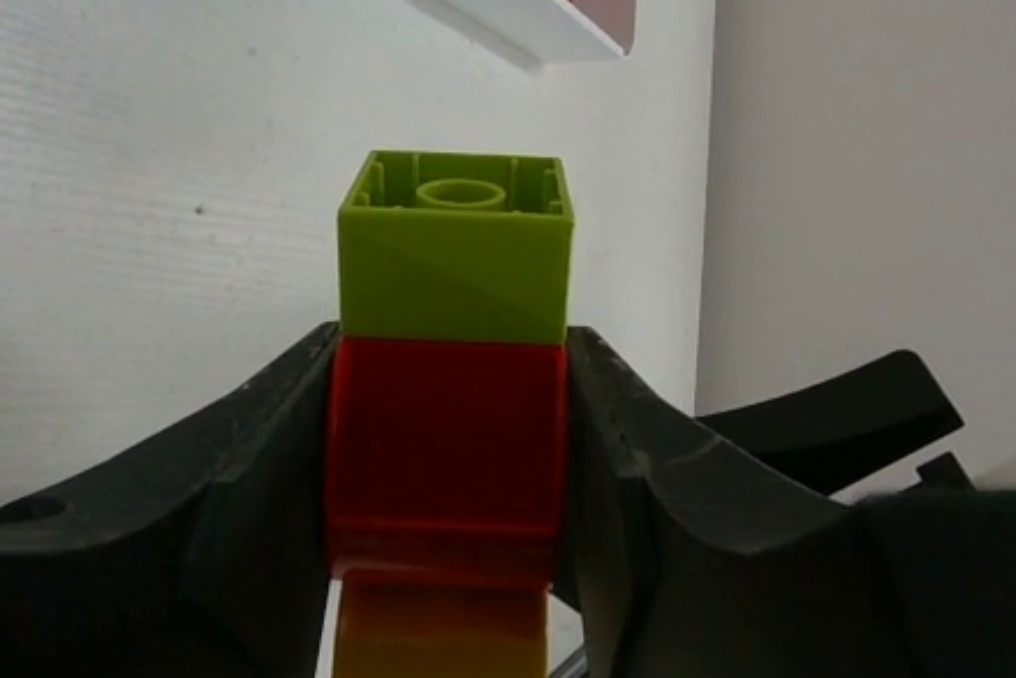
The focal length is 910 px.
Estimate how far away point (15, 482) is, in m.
0.190
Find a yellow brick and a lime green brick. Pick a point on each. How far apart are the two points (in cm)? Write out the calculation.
Yellow brick: pixel (440, 665), depth ≈ 13.1 cm
Lime green brick: pixel (457, 241), depth ≈ 12.3 cm
Offset in the image plane ≈ 6.2 cm
Depth offset = 13.1 - 12.3 = 0.8 cm
Total distance = √(offset in the image plane² + depth offset²) = √(6.2² + 0.8²) = 6.3 cm
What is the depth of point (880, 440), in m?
0.200
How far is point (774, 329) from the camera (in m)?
0.824
